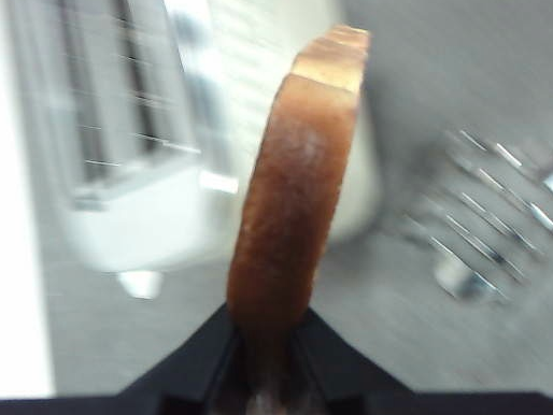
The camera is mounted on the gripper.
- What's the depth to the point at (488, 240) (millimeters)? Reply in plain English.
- In this image, the depth of the point at (488, 240) is roughly 335 mm.
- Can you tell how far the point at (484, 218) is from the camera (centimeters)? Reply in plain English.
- Along the camera's viewing axis, the point at (484, 218) is 33.6 cm out.
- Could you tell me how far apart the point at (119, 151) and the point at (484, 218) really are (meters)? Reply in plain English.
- The direct distance between the point at (119, 151) and the point at (484, 218) works out to 0.242 m.
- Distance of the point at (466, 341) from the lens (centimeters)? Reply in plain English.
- Seen from the camera, the point at (466, 341) lies at a depth of 34.9 cm.
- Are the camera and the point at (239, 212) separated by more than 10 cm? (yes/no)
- yes
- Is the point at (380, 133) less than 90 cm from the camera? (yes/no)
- yes
